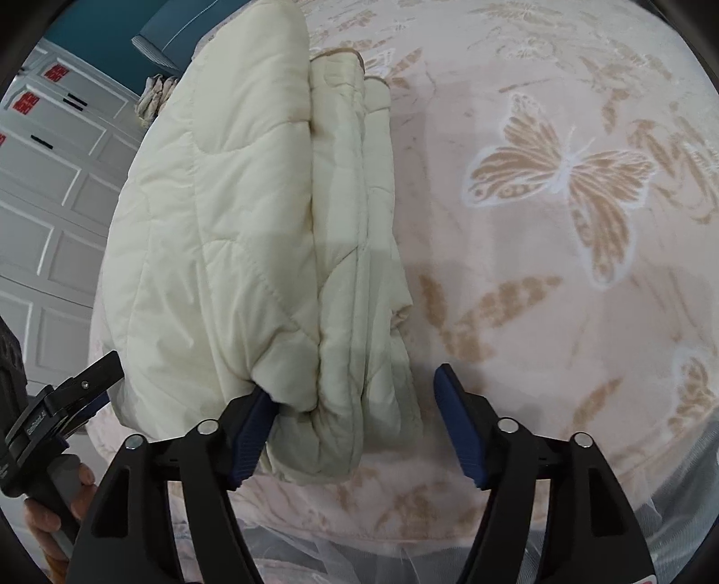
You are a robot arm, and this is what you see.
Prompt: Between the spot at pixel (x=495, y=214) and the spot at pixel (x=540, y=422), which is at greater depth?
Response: the spot at pixel (x=495, y=214)

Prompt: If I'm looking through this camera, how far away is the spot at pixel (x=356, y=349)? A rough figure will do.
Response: 98 mm

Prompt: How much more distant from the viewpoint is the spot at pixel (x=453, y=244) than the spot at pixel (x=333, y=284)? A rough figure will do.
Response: 34 mm

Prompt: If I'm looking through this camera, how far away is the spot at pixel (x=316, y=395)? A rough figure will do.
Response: 98 mm

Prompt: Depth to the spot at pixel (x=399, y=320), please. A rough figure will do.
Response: 129 mm

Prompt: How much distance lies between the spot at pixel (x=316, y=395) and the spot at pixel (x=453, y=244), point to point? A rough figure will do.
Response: 95 mm

